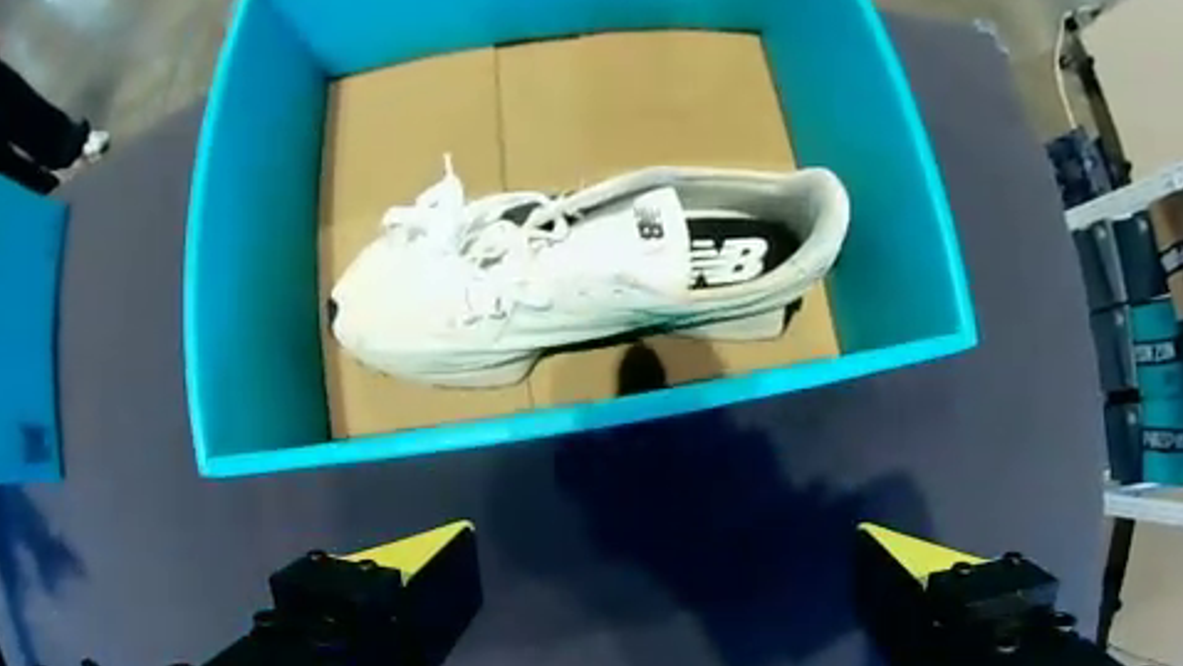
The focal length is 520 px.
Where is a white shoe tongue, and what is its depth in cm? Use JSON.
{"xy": [637, 241], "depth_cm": 23.7}
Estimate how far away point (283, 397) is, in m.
0.242
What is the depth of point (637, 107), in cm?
34.8
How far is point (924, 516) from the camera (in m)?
0.355
